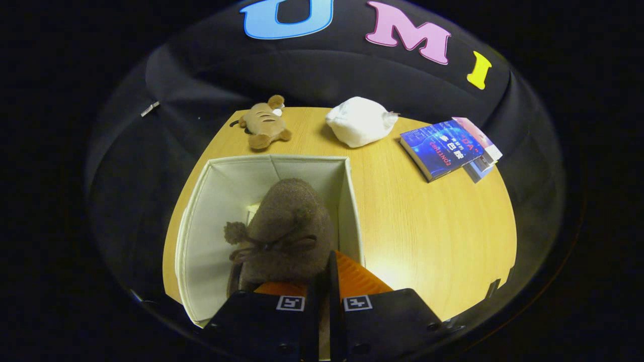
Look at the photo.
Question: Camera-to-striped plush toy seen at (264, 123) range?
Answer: 39.8 cm

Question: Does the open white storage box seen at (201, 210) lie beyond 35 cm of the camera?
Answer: no

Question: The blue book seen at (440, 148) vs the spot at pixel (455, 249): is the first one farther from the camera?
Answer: yes

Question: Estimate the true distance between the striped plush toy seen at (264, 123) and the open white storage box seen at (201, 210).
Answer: 32.7 cm

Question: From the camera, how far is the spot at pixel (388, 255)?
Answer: 28.7 cm

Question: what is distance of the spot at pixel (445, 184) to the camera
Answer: 37.7 cm

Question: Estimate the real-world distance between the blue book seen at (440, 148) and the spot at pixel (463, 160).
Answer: 8.1 cm

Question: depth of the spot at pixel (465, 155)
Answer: 34.6 cm

